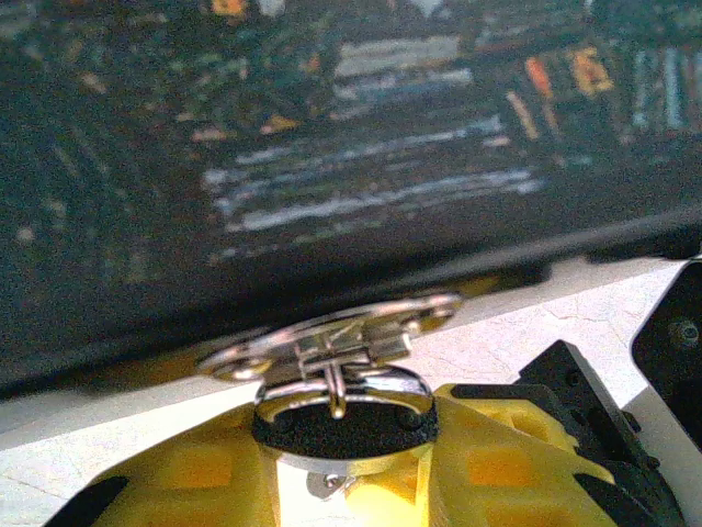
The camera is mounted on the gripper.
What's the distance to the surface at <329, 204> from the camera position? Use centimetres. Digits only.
5.1
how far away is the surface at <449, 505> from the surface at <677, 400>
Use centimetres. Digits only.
10.5
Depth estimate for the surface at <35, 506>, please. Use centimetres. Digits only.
24.1
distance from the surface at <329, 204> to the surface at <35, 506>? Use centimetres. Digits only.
29.4
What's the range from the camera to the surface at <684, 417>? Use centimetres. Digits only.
12.5
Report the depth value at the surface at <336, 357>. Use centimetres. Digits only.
7.0
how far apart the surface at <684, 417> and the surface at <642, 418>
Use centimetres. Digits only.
2.6
